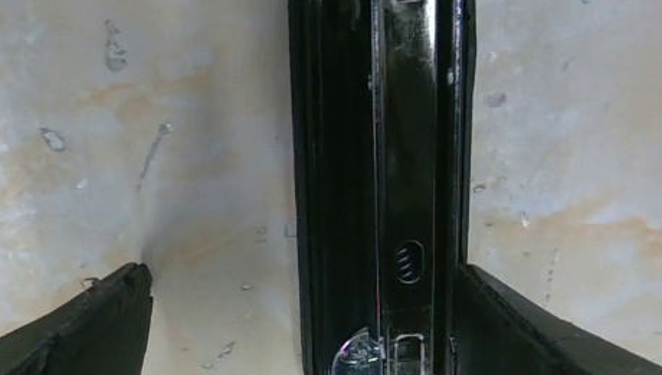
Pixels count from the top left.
Depth estimate for the surface at x=239, y=211, please. Use centimetres. -> approx. 14.8 cm
Please report the distance between the lens and the surface at x=206, y=181. Use centimetres. -> approx. 14.5 cm
The surface at x=567, y=290 — depth (centimetres)? -> approx. 16.5 cm
Farther one, the surface at x=597, y=219 or the surface at x=443, y=158? -> the surface at x=597, y=219
Estimate the distance between the camera and the surface at x=603, y=361. Use centimetres. -> approx. 9.0 cm
What is the distance between the camera and the surface at x=615, y=292 (centimetres)? -> approx. 16.7 cm
Roughly how far is the surface at x=603, y=361 from the surface at x=443, y=158 in the actual scene (centimetres)? -> approx. 5.0 cm
